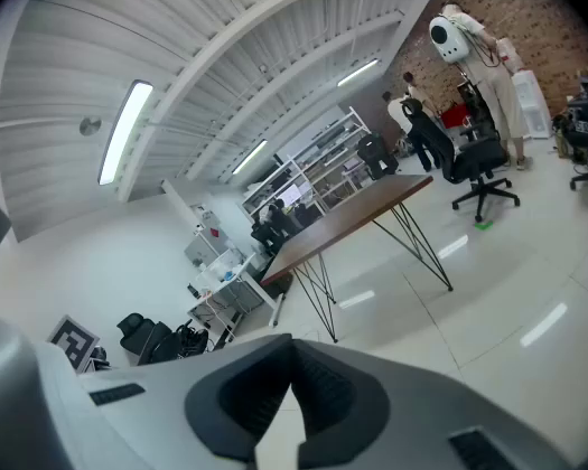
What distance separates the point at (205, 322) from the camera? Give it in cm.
About 193 cm
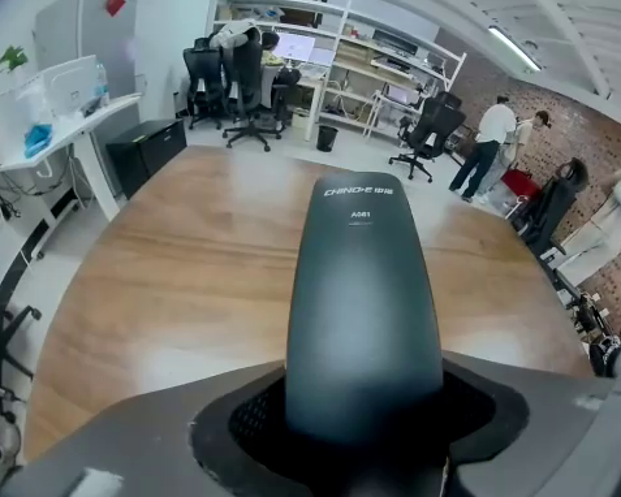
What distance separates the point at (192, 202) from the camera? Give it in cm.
About 27 cm
